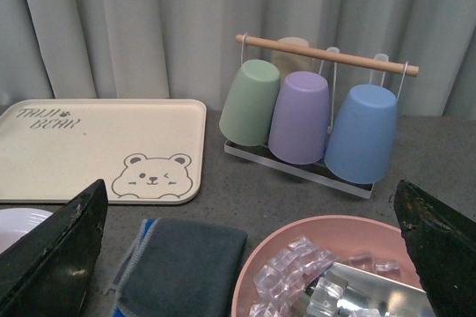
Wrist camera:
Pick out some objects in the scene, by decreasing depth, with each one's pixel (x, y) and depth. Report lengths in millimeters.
cup drying rack: [318, 172], 512 mm
green cup: [245, 119], 486 mm
purple cup: [298, 132], 448 mm
blue cup: [358, 150], 419 mm
dark gray cloth: [172, 268], 373 mm
pink bowl: [345, 236], 335 mm
clear ice cube: [363, 261], 322 mm
clear ice cube: [285, 261], 316 mm
clear ice cube: [270, 285], 304 mm
clear ice cube: [325, 296], 287 mm

